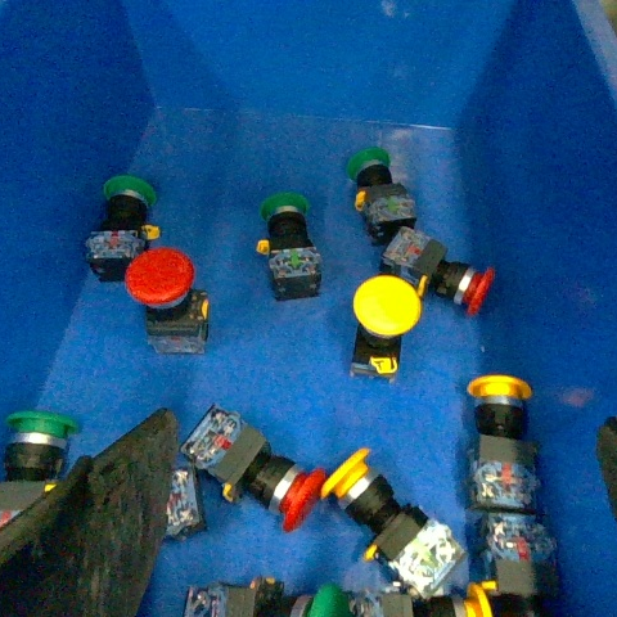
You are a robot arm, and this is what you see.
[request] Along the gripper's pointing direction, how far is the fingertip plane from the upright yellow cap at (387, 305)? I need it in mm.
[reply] About 190 millimeters
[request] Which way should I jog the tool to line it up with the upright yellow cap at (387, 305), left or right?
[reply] Right
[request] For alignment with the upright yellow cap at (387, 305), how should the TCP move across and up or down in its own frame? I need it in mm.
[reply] Right 22 millimeters, then down 78 millimeters
